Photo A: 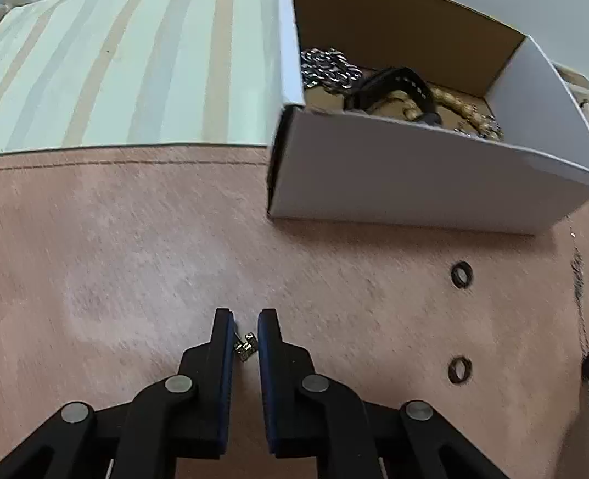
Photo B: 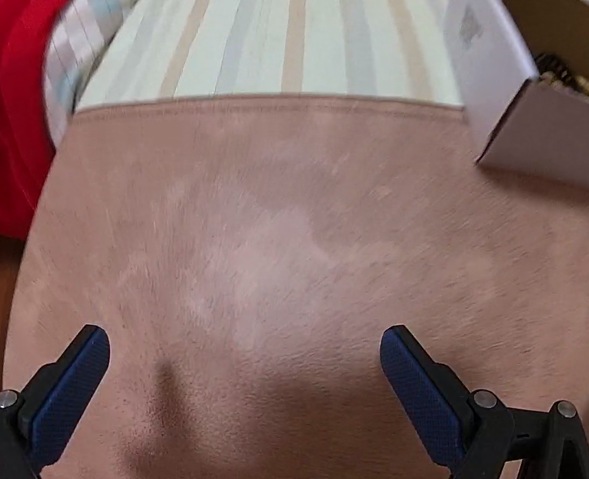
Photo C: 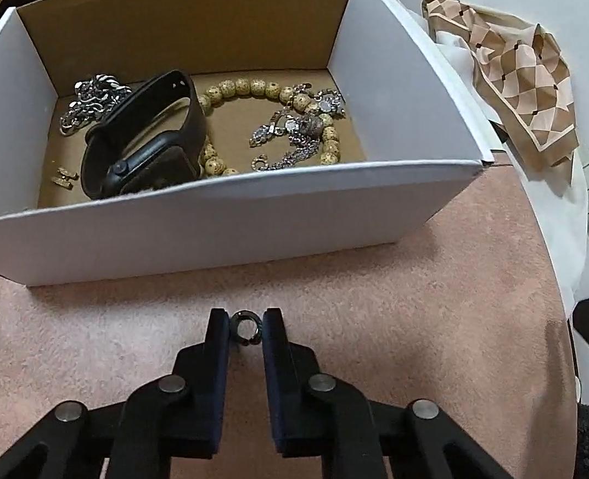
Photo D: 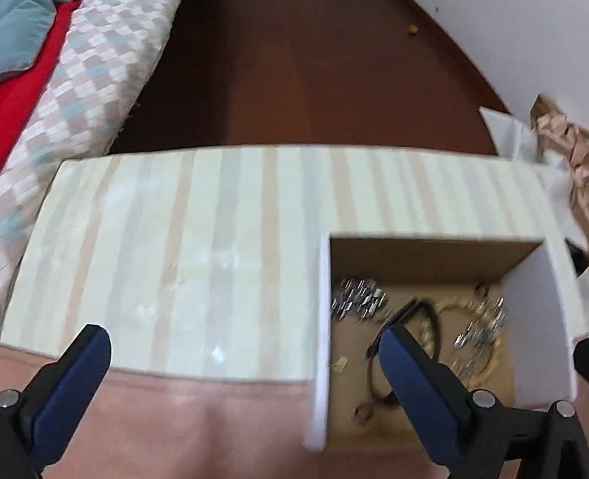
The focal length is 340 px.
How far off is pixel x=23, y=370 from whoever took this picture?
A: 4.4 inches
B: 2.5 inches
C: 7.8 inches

C

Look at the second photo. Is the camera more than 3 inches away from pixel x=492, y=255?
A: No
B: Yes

B

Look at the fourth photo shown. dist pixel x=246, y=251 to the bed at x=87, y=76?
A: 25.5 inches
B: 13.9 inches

B

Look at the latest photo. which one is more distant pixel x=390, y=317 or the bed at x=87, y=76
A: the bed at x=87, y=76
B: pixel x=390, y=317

A

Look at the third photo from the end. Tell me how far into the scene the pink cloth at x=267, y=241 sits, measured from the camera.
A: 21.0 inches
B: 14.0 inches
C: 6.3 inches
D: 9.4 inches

C

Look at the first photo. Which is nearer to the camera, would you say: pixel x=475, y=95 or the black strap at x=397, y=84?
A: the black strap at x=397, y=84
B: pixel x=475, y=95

A

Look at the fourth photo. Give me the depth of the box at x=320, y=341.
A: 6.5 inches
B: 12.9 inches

A

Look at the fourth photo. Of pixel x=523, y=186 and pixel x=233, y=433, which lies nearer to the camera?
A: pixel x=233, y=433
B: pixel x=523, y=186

A

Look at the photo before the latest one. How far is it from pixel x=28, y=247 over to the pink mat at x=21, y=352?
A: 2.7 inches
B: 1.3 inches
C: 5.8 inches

A

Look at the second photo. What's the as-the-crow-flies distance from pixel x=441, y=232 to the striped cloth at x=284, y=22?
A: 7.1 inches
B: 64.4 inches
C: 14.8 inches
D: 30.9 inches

A

